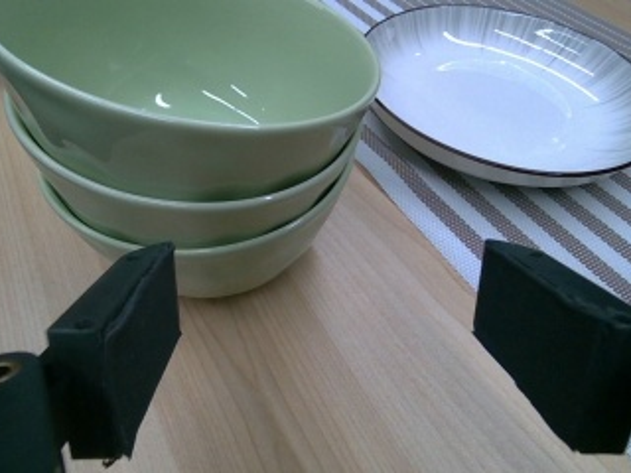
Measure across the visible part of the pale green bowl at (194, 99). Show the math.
Real span ~ 10.0 cm
Edges: (14, 100), (371, 100)
Apparent span = 371 - 14 = 357 px
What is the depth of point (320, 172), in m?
0.141
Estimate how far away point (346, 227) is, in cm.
22.4
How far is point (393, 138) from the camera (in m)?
0.268
